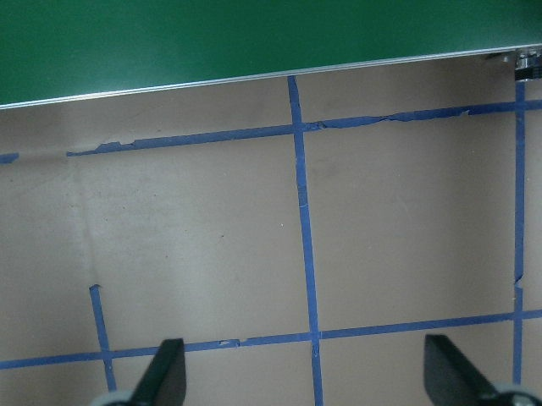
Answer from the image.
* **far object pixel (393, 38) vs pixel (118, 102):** Pixel (118, 102)
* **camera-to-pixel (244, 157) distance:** 426 mm
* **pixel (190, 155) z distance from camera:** 425 mm
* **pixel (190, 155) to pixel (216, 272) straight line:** 136 mm
